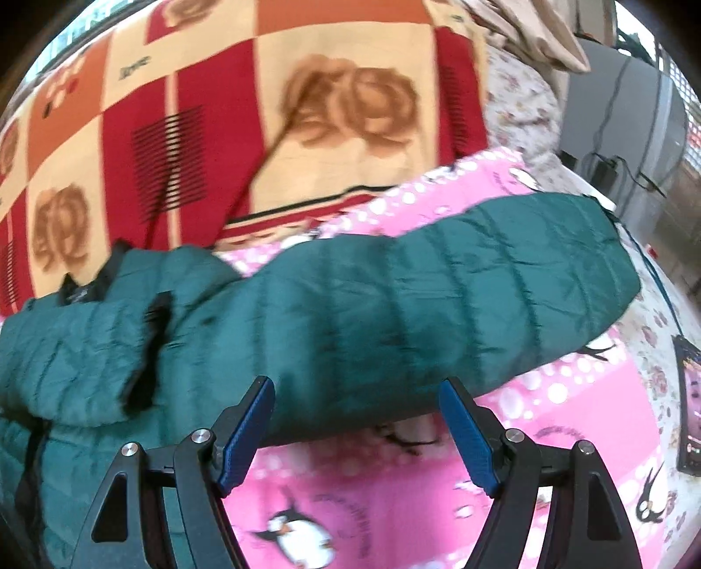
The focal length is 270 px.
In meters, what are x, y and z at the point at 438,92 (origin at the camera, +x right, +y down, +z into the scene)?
(0.113, -0.290, 0.260)

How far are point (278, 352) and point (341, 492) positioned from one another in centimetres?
10.3

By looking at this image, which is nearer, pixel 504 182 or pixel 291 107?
pixel 504 182

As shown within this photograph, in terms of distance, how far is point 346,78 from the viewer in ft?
0.859

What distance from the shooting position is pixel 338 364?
0.504 ft

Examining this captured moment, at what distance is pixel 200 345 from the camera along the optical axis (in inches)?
6.13

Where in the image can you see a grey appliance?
[622, 110]

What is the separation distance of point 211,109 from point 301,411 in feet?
1.182

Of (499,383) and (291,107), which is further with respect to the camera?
(291,107)

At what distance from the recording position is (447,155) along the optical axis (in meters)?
0.292

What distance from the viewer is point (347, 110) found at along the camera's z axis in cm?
28.4

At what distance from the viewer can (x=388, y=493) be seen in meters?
0.152

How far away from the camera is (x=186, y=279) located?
228mm

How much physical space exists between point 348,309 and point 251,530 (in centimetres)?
16.4

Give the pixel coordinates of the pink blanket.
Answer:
(394, 504)

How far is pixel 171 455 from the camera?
0.062 metres

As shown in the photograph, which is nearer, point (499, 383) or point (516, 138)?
point (499, 383)

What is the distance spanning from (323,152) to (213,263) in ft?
0.617

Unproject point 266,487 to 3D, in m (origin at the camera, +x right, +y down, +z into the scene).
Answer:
(-0.058, 0.118, 0.147)
